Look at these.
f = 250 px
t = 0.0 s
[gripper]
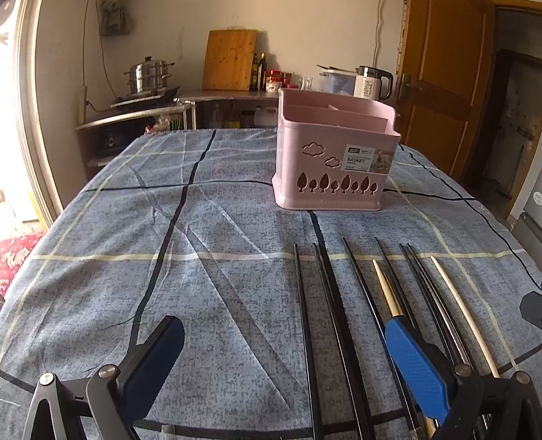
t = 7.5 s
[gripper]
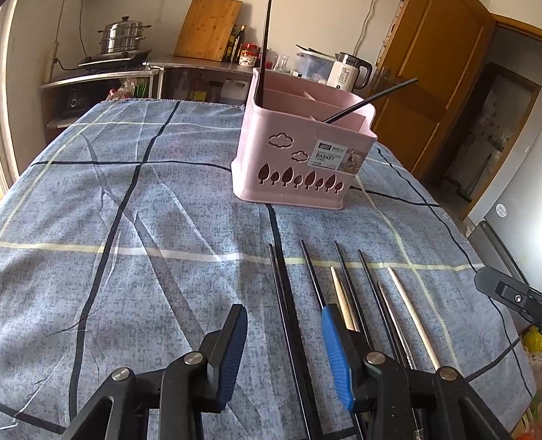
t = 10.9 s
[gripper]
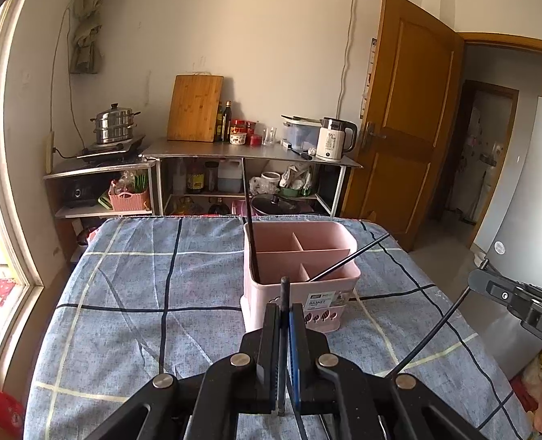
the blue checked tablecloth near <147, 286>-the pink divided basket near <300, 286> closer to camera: the pink divided basket
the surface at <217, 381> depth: 6.5 cm
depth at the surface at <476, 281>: 14.7 cm
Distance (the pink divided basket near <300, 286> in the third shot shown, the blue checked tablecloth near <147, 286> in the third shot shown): 27.2 cm
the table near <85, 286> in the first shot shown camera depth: 18.9 cm
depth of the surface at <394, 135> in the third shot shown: 142.0 cm
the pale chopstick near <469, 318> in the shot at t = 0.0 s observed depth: 16.9 cm
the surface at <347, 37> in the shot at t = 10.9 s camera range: 138.3 cm
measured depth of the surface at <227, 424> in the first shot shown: 11.0 cm
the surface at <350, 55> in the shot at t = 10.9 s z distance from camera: 145.9 cm
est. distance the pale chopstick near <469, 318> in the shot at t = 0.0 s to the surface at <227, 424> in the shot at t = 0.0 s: 22.8 cm
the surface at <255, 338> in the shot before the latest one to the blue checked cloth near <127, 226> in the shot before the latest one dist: 15.8 cm
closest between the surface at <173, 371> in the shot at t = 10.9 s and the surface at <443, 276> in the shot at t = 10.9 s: the surface at <173, 371> in the shot at t = 10.9 s
